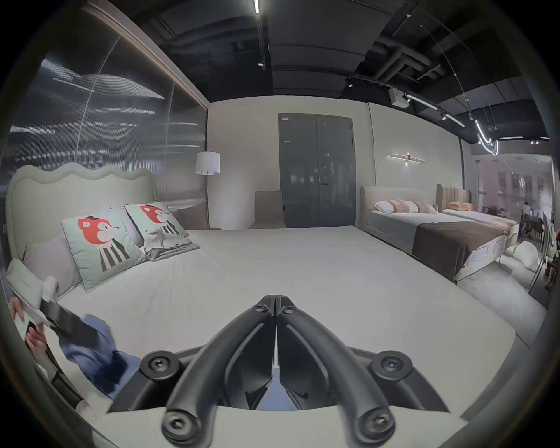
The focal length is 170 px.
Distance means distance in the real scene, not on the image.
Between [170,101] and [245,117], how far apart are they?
1476mm

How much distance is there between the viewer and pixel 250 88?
2521mm

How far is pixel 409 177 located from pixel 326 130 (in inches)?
82.49

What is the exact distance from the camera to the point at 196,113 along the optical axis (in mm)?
2212

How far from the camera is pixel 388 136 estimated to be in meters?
2.667

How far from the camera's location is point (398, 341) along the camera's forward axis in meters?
0.248

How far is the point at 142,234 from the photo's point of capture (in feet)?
2.759

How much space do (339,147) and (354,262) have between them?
108.19 inches

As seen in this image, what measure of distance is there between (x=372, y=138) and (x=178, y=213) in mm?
3669

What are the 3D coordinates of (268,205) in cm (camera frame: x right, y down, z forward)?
(-15.8, -25.9, 219.2)

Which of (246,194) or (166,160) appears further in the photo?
(246,194)

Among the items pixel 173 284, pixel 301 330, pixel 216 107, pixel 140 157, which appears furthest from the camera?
pixel 216 107

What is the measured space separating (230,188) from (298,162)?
1310 millimetres

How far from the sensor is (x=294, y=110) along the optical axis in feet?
8.630

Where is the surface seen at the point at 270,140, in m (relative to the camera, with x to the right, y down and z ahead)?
(-0.168, -1.534, 2.752)

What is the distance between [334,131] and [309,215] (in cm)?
169.1

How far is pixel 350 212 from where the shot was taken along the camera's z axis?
118.52 inches

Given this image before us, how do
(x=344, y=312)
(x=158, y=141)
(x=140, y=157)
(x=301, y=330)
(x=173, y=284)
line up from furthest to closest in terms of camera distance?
(x=158, y=141), (x=140, y=157), (x=173, y=284), (x=344, y=312), (x=301, y=330)

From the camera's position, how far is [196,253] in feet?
2.792

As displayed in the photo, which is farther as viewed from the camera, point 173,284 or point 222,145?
point 222,145

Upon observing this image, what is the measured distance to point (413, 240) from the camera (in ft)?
5.002

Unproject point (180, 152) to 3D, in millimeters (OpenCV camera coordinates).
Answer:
(-1421, -1036, 1963)
